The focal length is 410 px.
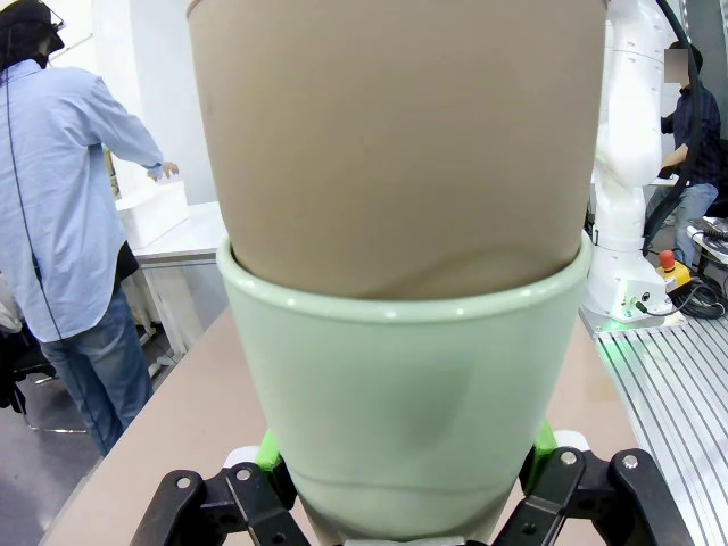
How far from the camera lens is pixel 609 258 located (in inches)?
29.23

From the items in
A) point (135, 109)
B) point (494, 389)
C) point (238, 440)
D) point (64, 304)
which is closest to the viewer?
point (494, 389)

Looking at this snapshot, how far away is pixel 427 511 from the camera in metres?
0.08

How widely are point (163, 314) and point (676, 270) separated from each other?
7.978 feet

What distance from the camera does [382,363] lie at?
6.3cm

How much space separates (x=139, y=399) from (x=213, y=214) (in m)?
0.78

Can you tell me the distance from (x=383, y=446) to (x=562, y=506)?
44 millimetres

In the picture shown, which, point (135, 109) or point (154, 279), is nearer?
point (135, 109)

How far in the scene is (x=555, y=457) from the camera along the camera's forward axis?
90 millimetres

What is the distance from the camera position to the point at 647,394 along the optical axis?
1.855 feet

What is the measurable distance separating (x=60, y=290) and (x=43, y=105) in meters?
0.43

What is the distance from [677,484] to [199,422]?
2.122 ft

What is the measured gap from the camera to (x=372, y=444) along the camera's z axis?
73 millimetres

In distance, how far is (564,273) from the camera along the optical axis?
0.207 ft

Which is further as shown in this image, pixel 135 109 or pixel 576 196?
pixel 135 109

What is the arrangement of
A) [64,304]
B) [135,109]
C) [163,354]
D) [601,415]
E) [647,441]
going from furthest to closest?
[163,354] > [135,109] > [64,304] > [647,441] > [601,415]

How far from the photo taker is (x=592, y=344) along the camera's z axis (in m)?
0.50

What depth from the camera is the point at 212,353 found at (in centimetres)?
60.4

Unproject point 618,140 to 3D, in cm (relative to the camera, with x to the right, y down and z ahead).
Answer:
(46.4, -25.5, 62.7)

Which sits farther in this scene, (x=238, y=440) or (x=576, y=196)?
(x=238, y=440)

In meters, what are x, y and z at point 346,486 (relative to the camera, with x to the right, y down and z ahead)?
(-0.004, 0.045, 0.083)

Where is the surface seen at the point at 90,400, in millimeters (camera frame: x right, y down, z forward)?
(-782, 345, 957)

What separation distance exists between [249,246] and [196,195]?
7.365 ft
